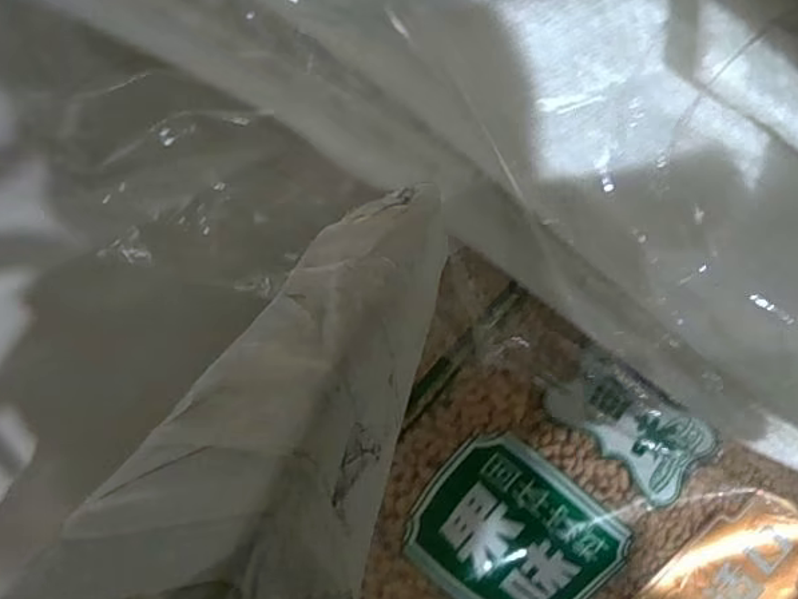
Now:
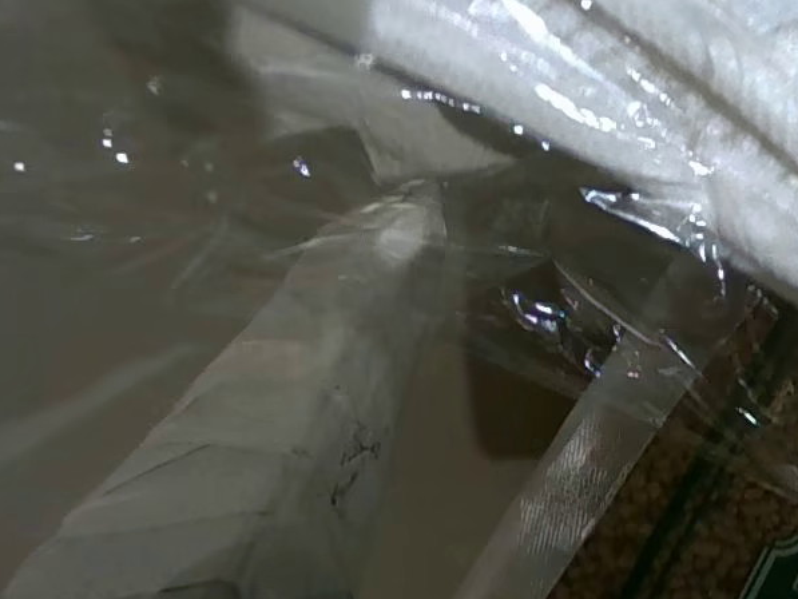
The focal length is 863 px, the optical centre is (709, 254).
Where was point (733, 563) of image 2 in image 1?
[441, 447]
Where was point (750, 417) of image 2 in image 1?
[476, 338]
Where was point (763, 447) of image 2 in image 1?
[488, 362]
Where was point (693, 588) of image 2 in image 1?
[407, 463]
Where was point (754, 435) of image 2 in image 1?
[483, 353]
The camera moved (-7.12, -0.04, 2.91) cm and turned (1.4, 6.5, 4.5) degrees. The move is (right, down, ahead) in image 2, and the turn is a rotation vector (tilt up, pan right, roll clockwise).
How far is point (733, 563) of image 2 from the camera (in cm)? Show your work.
In image 1: (441, 447)
Lens distortion: small
With the camera's turn undone = (441, 447) rotated by (-1.4, -6.5, -4.5) degrees = (345, 503)
Shift in x = 345 - 733 = -388 px
Pixels from centre = 345 - 709 = -364 px
Depth = (focal length · move right - pixels from centre · move ahead) / shift = (863 · (-7.12) - (-364) · 2.91) / (-388) = (-6144.56 - (-1059.24)) / (-388) = -5085.32 / (-388) = 13.1 cm
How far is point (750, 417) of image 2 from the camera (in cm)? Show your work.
In image 1: (476, 338)
Lens distortion: small
With the camera's turn undone = (476, 338) rotated by (-1.4, -6.5, -4.5) degrees = (375, 386)
Shift in x = 375 - 750 = -375 px
Pixels from centre = 375 - 709 = -334 px
Depth = (focal length · move right - pixels from centre · move ahead) / shift = (863 · (-7.12) - (-334) · 2.91) / (-375) = (-6144.56 - (-971.94)) / (-375) = -5172.62 / (-375) = 13.8 cm
